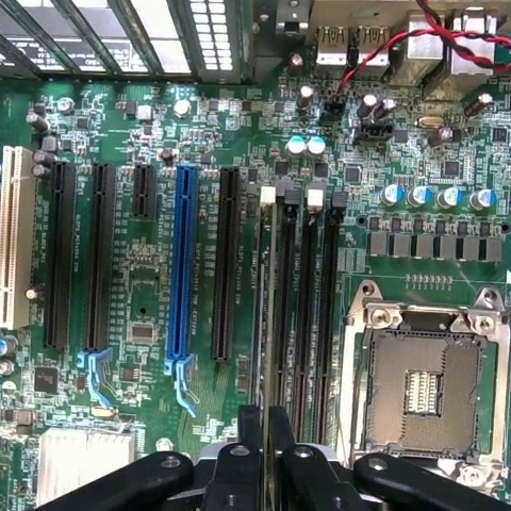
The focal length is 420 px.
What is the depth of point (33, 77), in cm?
20.7
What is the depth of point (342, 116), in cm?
19.3
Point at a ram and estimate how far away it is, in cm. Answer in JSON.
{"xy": [263, 351], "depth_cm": 20.1}
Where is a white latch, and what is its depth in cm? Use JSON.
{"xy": [266, 195], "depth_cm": 18.3}
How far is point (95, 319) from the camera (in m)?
0.20
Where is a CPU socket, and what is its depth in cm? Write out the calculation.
Location: (422, 384)
Edges: (418, 454), (426, 332)
Apparent span = sqrt((426 - 418)^2 + (454 - 332)^2) = 122 px
Actual span: about 5.8 cm
Distance = focal length * actual span / apparent span = 420 * 5.8 / 122 = 20.0 cm
